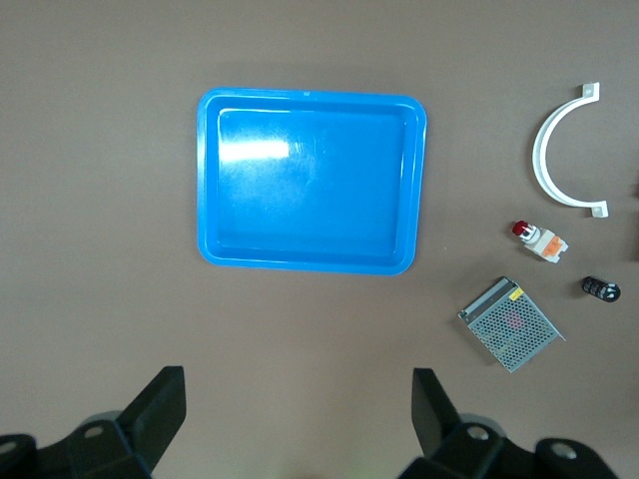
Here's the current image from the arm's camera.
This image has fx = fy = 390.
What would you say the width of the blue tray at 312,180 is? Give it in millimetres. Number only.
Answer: 338
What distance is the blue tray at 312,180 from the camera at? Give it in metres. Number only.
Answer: 0.603
